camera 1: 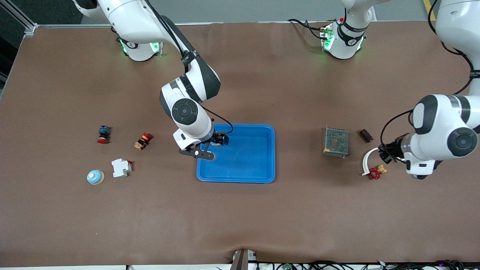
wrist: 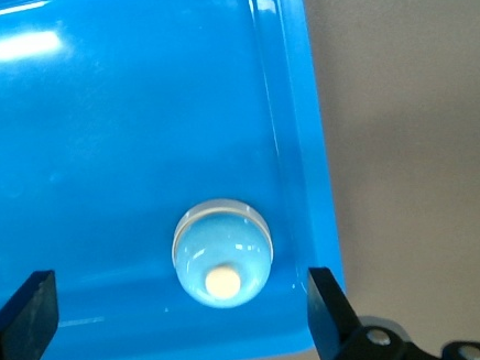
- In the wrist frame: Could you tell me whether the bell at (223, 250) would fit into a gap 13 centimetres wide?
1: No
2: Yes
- 2
